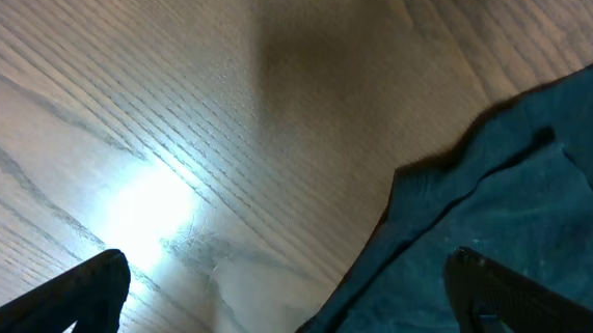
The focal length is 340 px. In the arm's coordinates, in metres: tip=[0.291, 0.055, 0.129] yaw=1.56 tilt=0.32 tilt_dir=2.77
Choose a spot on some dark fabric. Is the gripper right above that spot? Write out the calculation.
Dark fabric: at (521, 203)
Going straight down, the gripper lands at: (263, 162)
Offset right in the image ≈ 0.197 m
Offset up in the image ≈ -0.034 m
Image right, in the arm's axes = (cos(yaw), sin(yaw)) = (cos(1.56), sin(1.56)) = (0.011, 1.000)
Image up, in the arm's axes = (-sin(yaw), cos(yaw)) = (-1.000, 0.011)
Move = offset right * image right + offset up * image up = 0.197 * (0.011, 1.000) + (-0.034) * (-1.000, 0.011) = (0.036, 0.197) m
New position = tip + move = (0.291, 0.055) + (0.036, 0.197) = (0.327, 0.252) m
Distance to move = sqrt(0.036^2 + 0.197^2) = 0.200 m
Lined up (within 0.02 m)? 0.200 >= 0.02, so no
